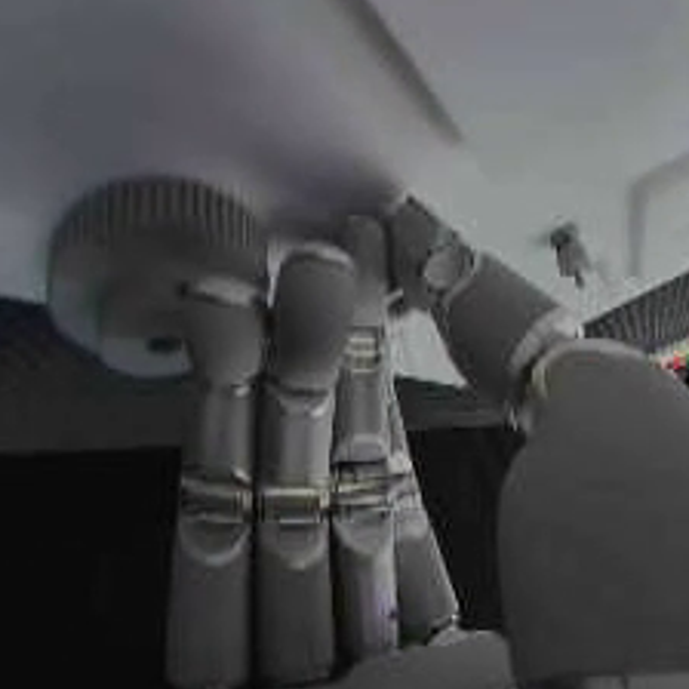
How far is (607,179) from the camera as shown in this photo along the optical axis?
127 mm

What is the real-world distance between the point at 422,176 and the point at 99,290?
8.9cm

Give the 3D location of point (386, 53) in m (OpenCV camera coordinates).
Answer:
(0.006, -0.048, 0.079)

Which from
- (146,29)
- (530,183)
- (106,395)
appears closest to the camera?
(146,29)

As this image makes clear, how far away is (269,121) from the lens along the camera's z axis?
0.09 meters

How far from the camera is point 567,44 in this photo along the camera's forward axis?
0.07 meters

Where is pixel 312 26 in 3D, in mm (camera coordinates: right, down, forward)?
(-9, -47, 71)

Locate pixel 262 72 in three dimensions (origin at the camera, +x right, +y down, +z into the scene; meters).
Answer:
(-0.018, -0.043, 0.078)

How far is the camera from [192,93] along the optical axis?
0.257 feet

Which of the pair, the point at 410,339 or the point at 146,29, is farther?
the point at 410,339

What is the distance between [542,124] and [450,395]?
0.962ft

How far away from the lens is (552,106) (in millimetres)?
87

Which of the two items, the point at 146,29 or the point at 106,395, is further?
the point at 106,395

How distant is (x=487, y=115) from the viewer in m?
0.09

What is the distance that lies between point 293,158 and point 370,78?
2.5 cm

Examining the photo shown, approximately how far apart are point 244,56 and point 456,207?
80 millimetres

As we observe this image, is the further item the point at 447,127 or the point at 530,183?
the point at 530,183

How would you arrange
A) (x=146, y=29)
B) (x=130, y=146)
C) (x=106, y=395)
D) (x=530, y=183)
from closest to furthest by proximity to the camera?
(x=146, y=29) → (x=130, y=146) → (x=530, y=183) → (x=106, y=395)

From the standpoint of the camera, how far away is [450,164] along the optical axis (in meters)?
0.11

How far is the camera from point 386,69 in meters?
0.08

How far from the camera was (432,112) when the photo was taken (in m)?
0.09

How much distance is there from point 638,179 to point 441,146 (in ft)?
0.30
